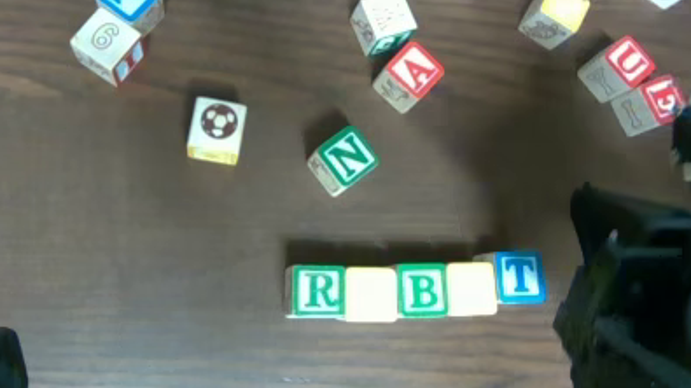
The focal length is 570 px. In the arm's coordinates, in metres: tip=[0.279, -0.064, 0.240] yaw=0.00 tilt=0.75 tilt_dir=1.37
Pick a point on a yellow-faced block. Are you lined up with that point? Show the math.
Yellow-faced block: at (369, 282)
Spot straight below the gripper: (214, 332)
Gap right in the image ≈ 0.084 m
Gap up in the image ≈ 0.029 m
Image right, in the arm's axes = (cos(yaw), sin(yaw)) = (cos(0.00), sin(0.00)) = (1.000, 0.000)
Image up, in the arm's axes = (-sin(yaw), cos(yaw)) = (0.000, 1.000)
Move = gap right * image right + gap up * image up = 0.084 * (1.000, 0.000) + 0.029 * (0.000, 1.000) = (0.084, 0.029) m
Target = tip + move = (0.279, -0.064) + (0.084, 0.029) = (0.363, -0.035) m
Length of the move = sqrt(0.084^2 + 0.029^2) = 0.089 m
Lined up (within 0.02 m)? 0.089 >= 0.02, so no
